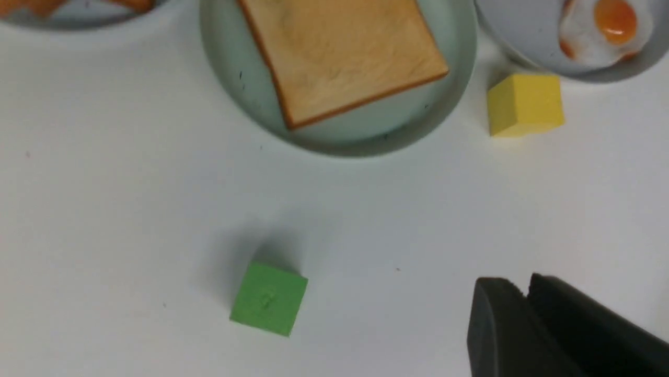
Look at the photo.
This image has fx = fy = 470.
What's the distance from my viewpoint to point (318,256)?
Maybe 30.8 cm.

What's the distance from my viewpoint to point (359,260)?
Maybe 31.3 cm.

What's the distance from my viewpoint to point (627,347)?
Maybe 8.2 cm.

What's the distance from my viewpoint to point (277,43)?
Maybe 30.3 cm.

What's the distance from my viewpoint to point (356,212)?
Maybe 31.7 cm.

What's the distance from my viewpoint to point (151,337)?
Maybe 28.2 cm.

